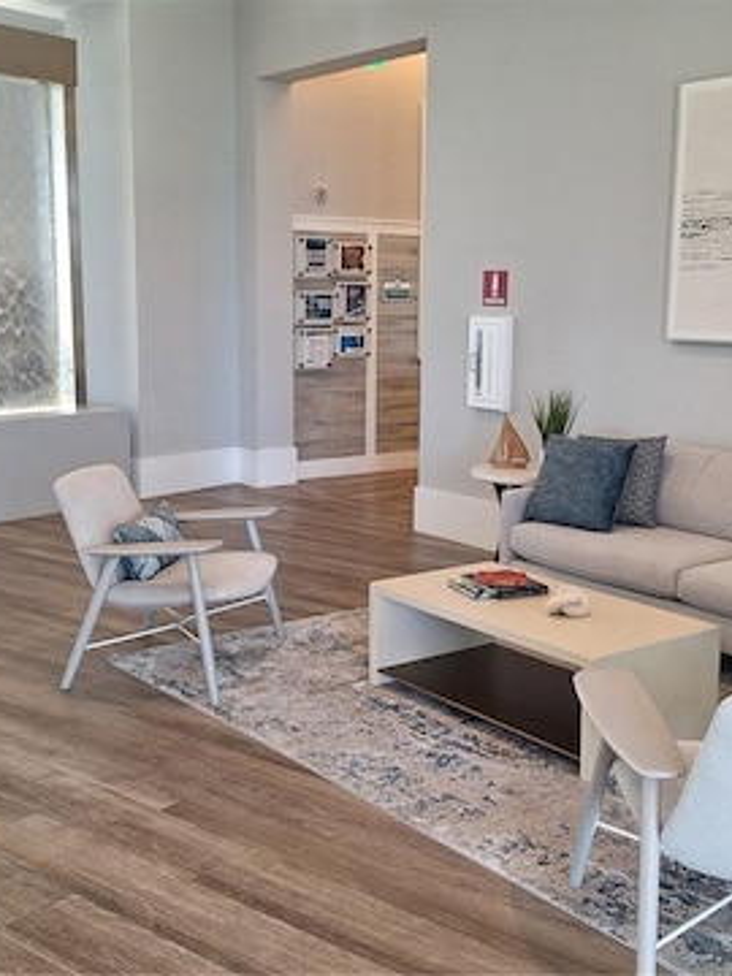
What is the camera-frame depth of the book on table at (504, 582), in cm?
405.5
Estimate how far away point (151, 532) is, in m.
4.281
